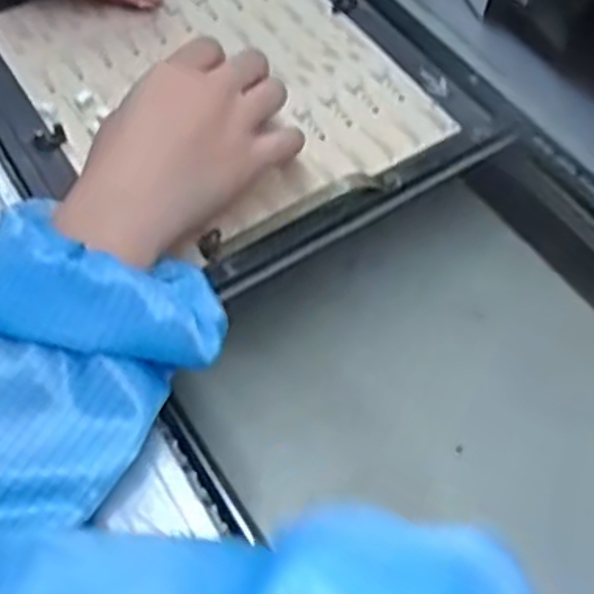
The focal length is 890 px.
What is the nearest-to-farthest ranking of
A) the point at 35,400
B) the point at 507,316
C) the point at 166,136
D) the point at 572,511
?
the point at 35,400 → the point at 166,136 → the point at 572,511 → the point at 507,316

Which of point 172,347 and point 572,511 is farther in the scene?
point 572,511

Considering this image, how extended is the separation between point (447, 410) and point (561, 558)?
10.4 cm

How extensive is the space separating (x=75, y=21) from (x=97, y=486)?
342 mm

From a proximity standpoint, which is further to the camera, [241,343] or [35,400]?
[241,343]

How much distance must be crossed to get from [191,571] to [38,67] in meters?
0.374

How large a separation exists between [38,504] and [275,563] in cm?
11.9

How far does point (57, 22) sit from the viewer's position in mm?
593

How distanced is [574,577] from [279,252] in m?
0.247

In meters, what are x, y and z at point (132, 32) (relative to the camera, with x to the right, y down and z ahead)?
(-0.113, -0.180, 0.588)

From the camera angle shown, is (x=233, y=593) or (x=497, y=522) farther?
(x=497, y=522)

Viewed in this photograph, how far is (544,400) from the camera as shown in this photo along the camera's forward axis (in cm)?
56.1

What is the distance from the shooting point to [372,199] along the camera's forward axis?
499 mm

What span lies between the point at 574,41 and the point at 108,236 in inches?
11.66

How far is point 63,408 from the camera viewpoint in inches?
15.63

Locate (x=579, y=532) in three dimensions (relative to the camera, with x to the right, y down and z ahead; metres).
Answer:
(0.162, 0.133, 0.526)

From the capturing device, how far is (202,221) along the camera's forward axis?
1.515 feet

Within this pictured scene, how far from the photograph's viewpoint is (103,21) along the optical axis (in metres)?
0.589

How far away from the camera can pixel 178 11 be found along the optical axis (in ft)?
1.959

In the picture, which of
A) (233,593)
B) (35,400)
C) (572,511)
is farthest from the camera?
(572,511)

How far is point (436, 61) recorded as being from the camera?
0.566m

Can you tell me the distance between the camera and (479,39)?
568mm

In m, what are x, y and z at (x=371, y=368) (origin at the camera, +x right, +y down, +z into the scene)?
(0.048, 0.045, 0.578)
